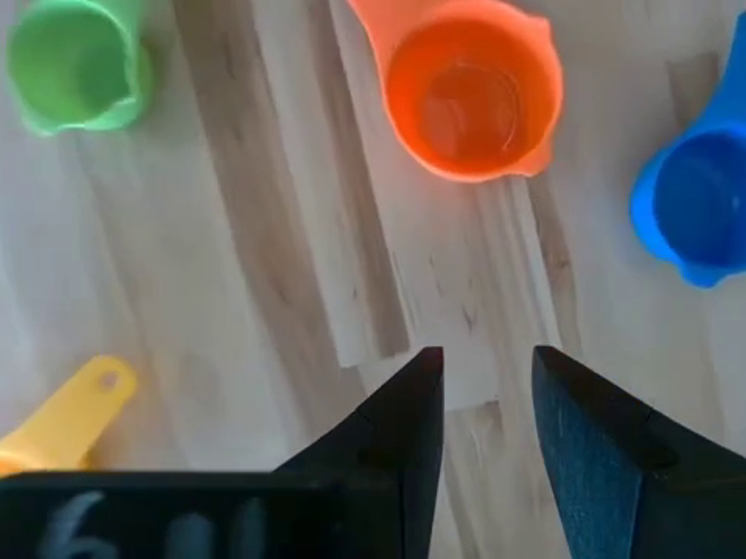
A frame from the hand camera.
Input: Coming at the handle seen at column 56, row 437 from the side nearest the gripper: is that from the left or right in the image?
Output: right
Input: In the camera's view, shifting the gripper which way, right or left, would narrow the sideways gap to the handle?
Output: left
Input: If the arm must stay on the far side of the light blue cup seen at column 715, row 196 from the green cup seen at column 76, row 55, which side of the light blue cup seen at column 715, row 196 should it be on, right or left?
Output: right
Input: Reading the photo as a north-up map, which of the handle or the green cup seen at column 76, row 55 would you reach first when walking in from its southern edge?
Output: the handle
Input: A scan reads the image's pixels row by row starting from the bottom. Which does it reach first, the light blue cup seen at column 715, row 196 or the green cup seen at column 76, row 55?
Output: the light blue cup
